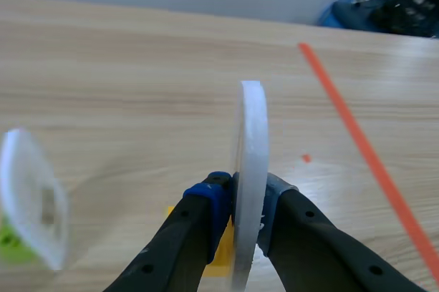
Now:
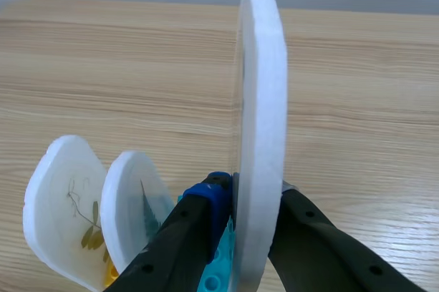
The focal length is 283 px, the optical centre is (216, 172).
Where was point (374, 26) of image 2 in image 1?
[221, 27]
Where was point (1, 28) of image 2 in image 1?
out of view
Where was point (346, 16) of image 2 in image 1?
[199, 17]
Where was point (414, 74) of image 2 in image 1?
[249, 66]
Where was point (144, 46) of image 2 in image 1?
[0, 42]
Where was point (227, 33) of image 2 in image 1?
[91, 30]
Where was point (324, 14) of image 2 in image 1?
[180, 15]
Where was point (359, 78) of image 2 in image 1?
[209, 70]
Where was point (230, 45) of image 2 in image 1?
[96, 42]
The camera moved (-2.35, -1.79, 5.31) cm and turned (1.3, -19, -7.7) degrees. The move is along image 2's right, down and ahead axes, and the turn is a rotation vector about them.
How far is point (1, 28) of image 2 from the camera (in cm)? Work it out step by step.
Match in image 1: out of view, so can't triangulate
Estimated depth ≈ 36.0 cm
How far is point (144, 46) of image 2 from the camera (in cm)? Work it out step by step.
Match in image 1: (0, 42)
Lens distortion: small
With the camera's turn undone = (0, 42) rotated by (-1.3, 19, 7.7) degrees = (138, 52)
Shift in x = 138 - 144 = -6 px, too small to triangulate
Estimated depth ≈ 33.1 cm
